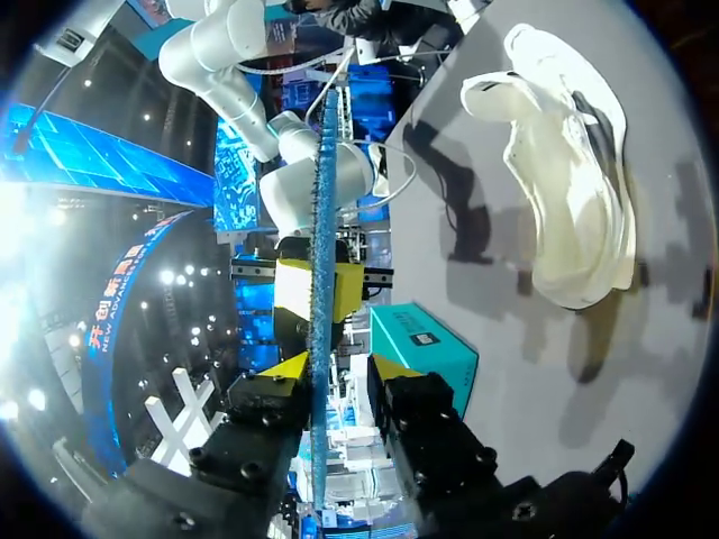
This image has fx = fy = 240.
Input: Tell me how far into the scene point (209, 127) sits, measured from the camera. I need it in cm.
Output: Estimated at 450.7 centimeters.
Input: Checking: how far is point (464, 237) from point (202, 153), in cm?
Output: Roughly 629.6 centimeters.
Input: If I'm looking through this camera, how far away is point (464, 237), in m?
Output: About 0.424 meters.
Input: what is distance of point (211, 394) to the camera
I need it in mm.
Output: It's roughly 5145 millimeters from the lens.
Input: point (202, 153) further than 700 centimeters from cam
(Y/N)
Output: N.
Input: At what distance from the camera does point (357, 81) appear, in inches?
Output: Around 78.5 inches.
